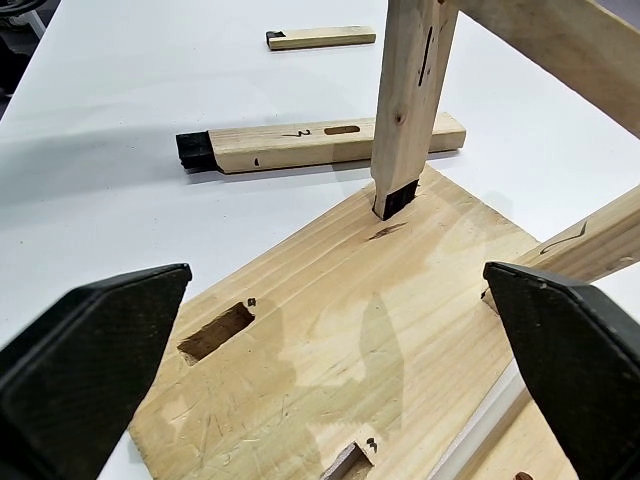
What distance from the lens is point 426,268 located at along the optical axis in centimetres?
18.9

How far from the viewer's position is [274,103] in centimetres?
32.2

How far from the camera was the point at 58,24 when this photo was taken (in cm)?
41.3

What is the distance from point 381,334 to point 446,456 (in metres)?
0.059

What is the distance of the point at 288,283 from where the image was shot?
18.0 cm

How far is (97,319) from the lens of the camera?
0.061m

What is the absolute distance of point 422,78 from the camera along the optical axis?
0.153m

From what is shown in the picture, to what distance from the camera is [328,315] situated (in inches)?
6.64

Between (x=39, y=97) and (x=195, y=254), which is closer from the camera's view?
(x=195, y=254)

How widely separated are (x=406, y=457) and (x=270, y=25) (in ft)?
1.690

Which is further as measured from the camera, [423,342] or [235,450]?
[423,342]

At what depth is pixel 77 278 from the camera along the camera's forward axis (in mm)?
204

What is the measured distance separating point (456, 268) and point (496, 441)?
9.2 cm

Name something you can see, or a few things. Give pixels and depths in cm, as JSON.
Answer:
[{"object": "board", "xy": [400, 319], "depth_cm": 16.9}]

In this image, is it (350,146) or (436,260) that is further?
(350,146)

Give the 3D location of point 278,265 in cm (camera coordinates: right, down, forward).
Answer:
(-3.2, 0.6, 18.7)

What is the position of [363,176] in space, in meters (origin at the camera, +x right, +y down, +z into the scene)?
(0.030, -0.070, 0.269)

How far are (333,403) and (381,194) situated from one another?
5.04 inches
